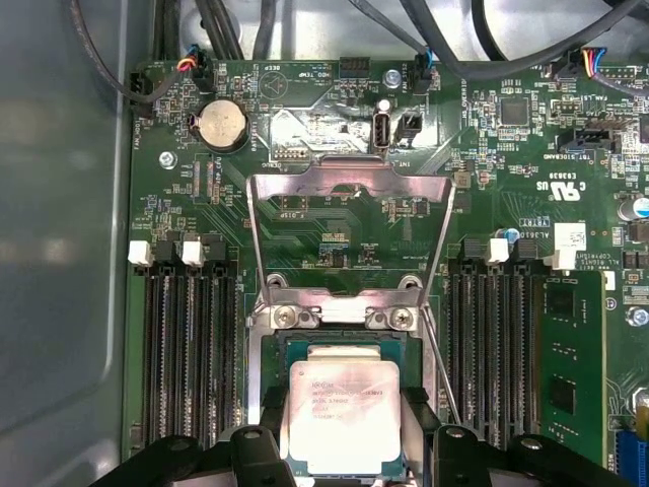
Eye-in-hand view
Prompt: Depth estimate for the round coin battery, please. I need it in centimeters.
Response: 16.4

